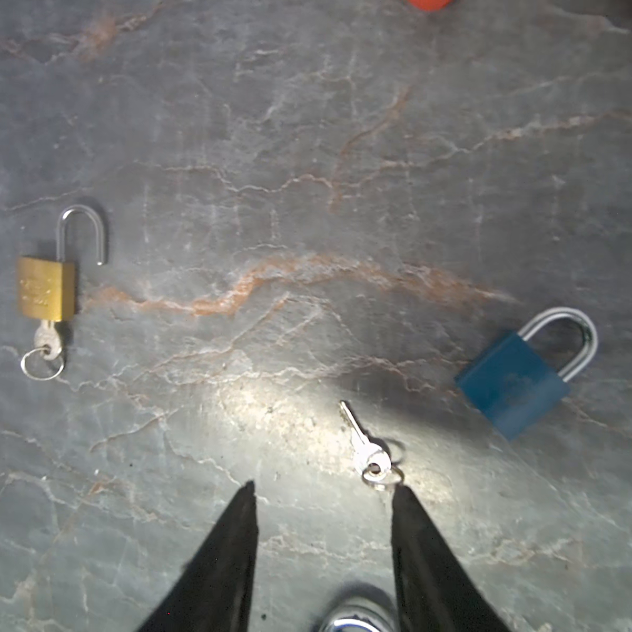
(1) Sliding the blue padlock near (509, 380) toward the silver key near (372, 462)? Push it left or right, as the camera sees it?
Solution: Left.
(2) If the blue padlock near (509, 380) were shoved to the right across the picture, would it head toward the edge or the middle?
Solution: The edge.
